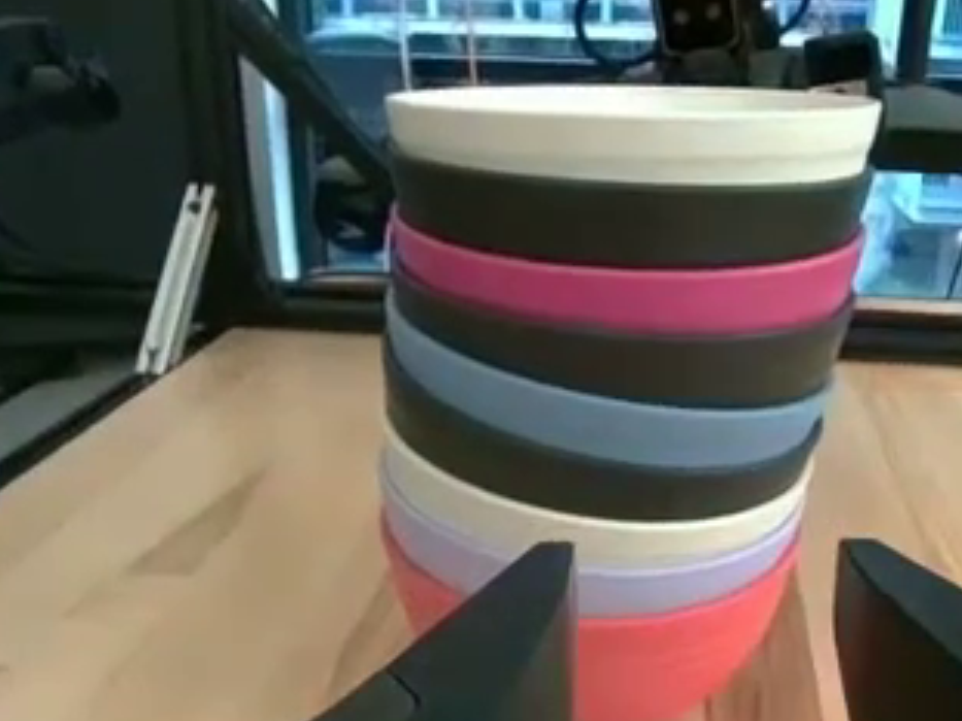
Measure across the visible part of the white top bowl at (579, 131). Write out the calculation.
Physical size ~ 13.1 cm
Edges: (390, 125), (869, 143)
Size in the image = sqrt((869 - 390)**2 + (143 - 125)**2) = 479 px
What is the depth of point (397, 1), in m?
3.535
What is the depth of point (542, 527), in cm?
28.8
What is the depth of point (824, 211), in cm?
27.4
